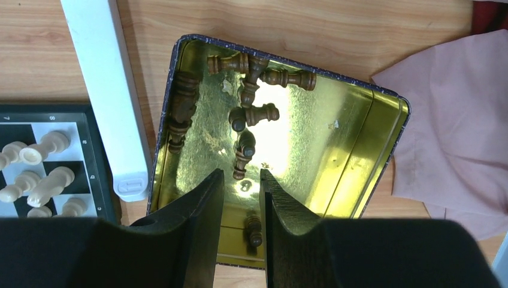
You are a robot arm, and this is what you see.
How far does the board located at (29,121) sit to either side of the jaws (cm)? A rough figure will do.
left 16 cm
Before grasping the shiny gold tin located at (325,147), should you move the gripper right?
yes
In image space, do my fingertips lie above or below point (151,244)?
above
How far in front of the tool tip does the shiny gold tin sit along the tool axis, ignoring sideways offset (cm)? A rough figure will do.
7 cm
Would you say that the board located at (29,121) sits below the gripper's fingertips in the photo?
no
